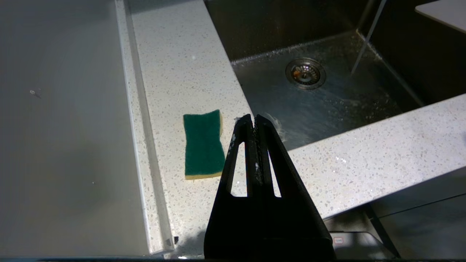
Input: If a sheet were pulled sideways across the picture so it covered the green sponge before the round drain, which side would it come from, right or left?
A) right B) left
Output: B
Input: If a tool sweeps the green sponge rightward in the camera image, does the green sponge get closer to the round drain?
A) yes B) no
Output: A
Input: Suppose the round drain and the green sponge were aligned directly in front of the lens, one behind the other. Which would be hidden, the green sponge or the round drain?
A) the round drain B) the green sponge
Output: A
